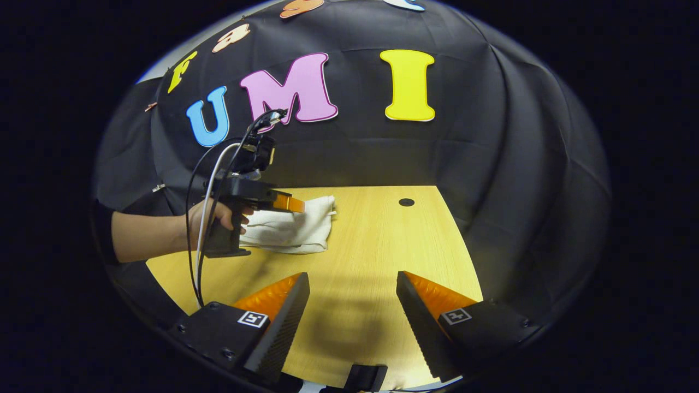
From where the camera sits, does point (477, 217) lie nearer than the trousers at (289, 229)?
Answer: no
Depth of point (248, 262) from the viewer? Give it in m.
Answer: roughly 0.397m
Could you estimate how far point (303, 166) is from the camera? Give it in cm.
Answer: roughly 68.5cm
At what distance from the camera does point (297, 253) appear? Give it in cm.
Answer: roughly 42.5cm
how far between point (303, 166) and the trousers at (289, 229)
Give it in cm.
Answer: roughly 33.0cm
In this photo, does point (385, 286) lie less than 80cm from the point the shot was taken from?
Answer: yes
